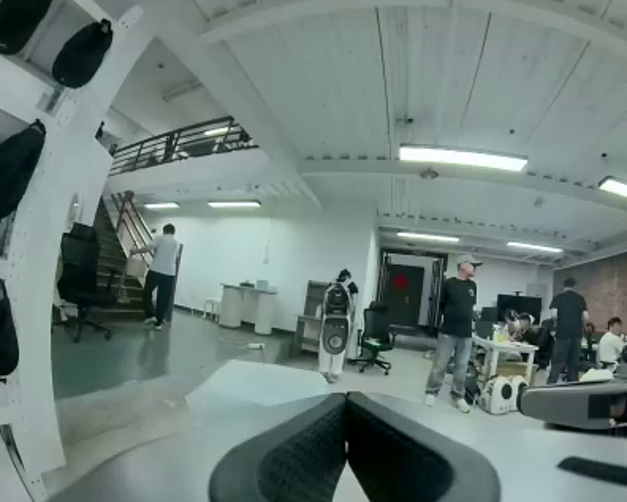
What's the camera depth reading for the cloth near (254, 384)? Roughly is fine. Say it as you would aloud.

ninety-four centimetres

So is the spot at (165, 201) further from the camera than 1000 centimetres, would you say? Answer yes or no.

no

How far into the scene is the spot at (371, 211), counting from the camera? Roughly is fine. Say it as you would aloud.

four hundred eighteen centimetres

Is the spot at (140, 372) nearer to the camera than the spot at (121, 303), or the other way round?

the spot at (140, 372)

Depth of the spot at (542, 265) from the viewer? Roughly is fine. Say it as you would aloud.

four hundred twenty-five centimetres

